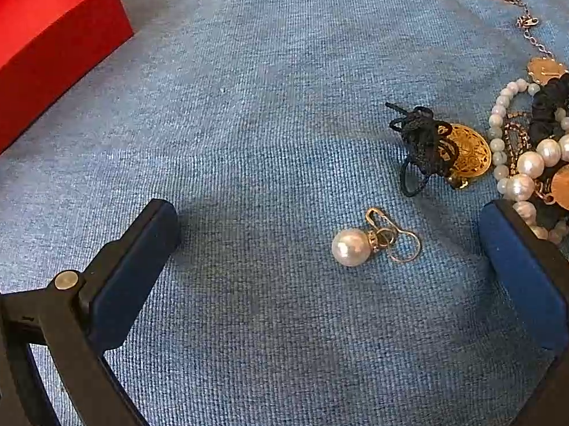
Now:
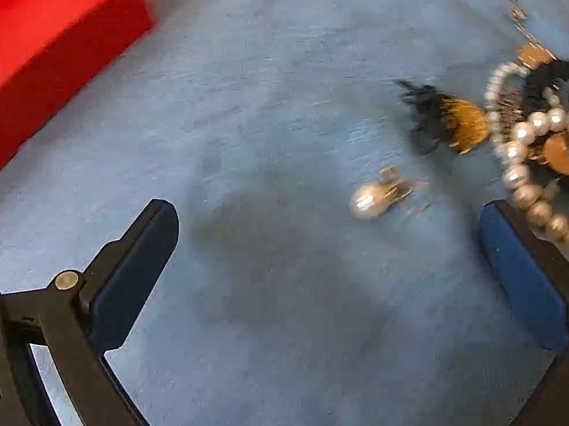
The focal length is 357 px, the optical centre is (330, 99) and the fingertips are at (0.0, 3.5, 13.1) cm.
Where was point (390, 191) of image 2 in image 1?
[373, 238]
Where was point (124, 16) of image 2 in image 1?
[104, 21]
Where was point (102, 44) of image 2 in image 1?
[81, 50]
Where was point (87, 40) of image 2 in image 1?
[68, 44]
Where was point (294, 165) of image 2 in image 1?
[269, 198]
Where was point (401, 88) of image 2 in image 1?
[391, 111]
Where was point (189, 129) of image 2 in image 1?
[160, 152]
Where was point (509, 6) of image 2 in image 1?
[517, 12]
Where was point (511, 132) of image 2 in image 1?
[517, 164]
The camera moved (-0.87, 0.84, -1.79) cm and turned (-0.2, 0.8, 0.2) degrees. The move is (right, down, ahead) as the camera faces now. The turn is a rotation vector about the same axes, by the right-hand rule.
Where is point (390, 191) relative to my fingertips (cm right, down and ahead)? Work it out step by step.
Match in image 1: (373, 238)
Lens distortion: too large to triangulate
Depth by eye ≈ 12.5 cm
Right of the camera ≈ 2.2 cm
Down from the camera ≈ 3.4 cm
Offset = (right, down, depth) − fingertips = (2.2, 3.4, 12.5) − (0.0, 3.5, 13.1) = (2.2, -0.1, -0.6) cm
Would closing now pinch that exact spot? maybe
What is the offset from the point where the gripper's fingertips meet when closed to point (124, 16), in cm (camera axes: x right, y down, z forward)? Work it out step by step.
Match in image 1: (104, 21)
Lens distortion: too large to triangulate
Depth by eye ≈ 16.9 cm
Right of the camera ≈ -11.3 cm
Down from the camera ≈ -4.6 cm
Offset = (right, down, depth) − fingertips = (-11.3, -4.6, 16.9) − (0.0, 3.5, 13.1) = (-11.3, -8.1, 3.8) cm
Would closing now pinch that exact spot? no
